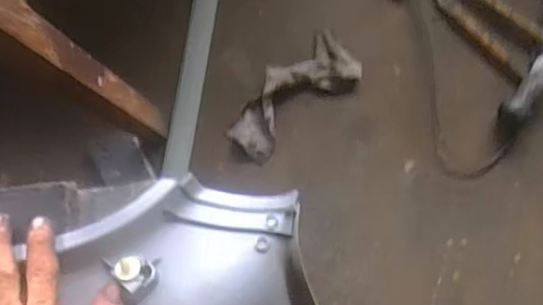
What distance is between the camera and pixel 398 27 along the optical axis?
0.873 m

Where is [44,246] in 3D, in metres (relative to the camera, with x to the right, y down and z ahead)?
(-0.163, 0.067, 0.407)

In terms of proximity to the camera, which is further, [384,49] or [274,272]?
[384,49]

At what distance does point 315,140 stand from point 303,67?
0.364 feet

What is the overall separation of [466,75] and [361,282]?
34.7 cm

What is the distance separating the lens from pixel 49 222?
42.0 centimetres

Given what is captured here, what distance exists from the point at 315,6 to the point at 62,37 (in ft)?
1.487

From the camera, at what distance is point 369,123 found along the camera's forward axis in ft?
2.810

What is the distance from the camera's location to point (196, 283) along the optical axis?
0.422 metres

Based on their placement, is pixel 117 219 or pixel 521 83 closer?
pixel 117 219

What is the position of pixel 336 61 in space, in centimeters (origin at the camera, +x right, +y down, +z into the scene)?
(9.8, -13.7, 85.6)

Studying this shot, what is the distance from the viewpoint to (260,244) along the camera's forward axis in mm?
433

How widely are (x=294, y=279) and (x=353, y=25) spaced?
532mm

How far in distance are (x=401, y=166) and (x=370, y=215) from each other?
87mm

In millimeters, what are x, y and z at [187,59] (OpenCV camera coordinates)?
(-128, -142, 868)

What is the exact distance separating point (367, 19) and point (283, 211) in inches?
20.57

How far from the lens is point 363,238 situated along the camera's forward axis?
84.5 centimetres

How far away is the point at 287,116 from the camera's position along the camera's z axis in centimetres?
86.0

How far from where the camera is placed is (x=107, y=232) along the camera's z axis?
0.431m

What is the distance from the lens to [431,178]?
33.50 inches

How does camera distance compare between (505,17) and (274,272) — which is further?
(505,17)
